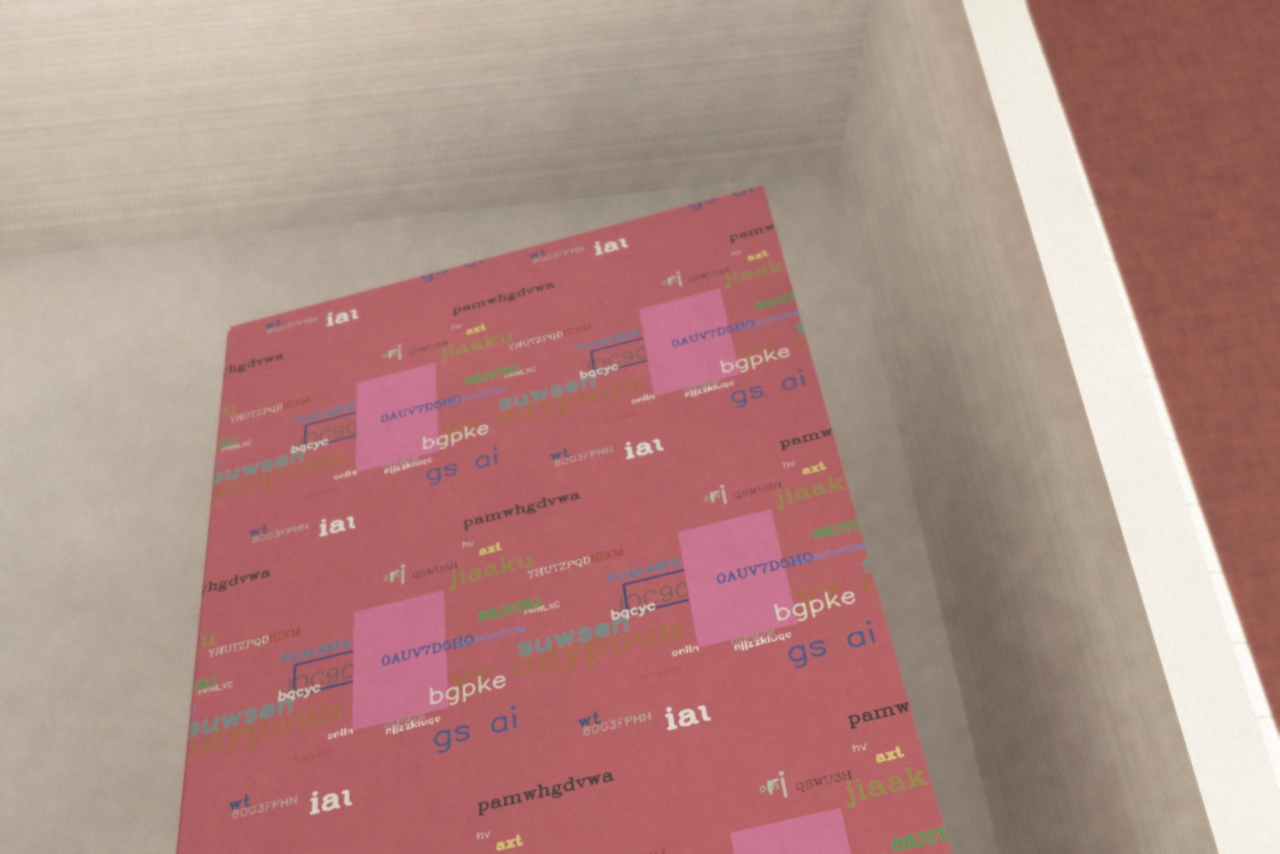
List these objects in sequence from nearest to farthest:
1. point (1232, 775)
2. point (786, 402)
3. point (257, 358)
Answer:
1. point (1232, 775)
2. point (786, 402)
3. point (257, 358)

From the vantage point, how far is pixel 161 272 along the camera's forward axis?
16.13 inches

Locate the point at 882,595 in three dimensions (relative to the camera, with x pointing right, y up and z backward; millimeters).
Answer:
(56, -39, -372)

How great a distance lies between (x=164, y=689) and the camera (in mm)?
359

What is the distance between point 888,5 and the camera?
0.356m

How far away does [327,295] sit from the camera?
0.407 m

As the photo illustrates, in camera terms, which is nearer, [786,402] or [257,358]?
[786,402]

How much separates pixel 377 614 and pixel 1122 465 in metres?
0.130

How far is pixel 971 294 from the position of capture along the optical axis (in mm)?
318

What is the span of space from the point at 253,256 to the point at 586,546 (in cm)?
17.0

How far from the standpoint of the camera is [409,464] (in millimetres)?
308

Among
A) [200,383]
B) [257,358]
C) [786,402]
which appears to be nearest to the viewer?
[786,402]

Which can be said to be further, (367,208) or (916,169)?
(367,208)

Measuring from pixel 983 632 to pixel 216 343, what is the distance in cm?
19.9

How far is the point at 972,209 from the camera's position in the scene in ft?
1.021

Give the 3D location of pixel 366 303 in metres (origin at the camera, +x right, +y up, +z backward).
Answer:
(-0.059, 0.026, -0.344)

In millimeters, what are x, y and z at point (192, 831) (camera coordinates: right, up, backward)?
(-73, -66, -262)

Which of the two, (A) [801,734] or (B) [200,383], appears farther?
(B) [200,383]

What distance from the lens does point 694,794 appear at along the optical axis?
0.802 ft

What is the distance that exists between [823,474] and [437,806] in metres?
0.087

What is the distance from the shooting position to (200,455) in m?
0.386

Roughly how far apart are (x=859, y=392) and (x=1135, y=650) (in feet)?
0.501

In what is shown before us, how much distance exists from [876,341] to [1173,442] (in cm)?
7.7
